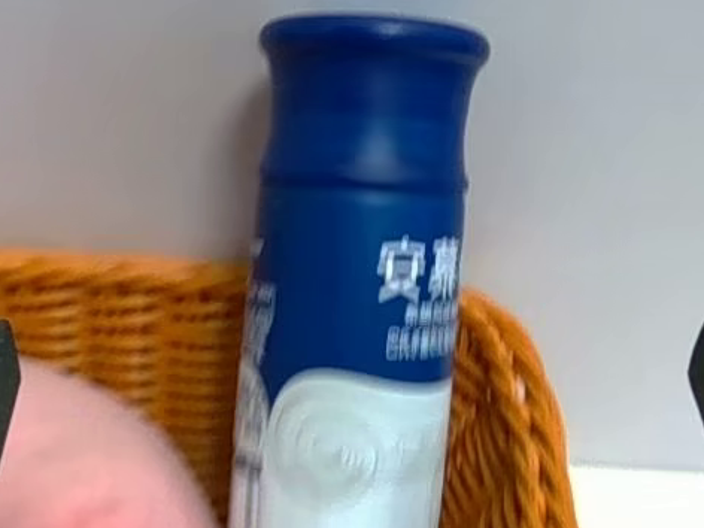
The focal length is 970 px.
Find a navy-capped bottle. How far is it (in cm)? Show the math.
Position in the image: (342, 418)
Endpoints: (238, 403), (448, 416)
Size in pixels = √((448 − 238)² + (416 − 403)²) = 210 px
Real size ≈ 4.7 cm
Distance from the camera = focal length × real size ÷ size in pixels = 970 × 4.7 ÷ 210 = 21.7 cm
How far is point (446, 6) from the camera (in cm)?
22.9
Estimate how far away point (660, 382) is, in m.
0.322
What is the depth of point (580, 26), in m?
0.232
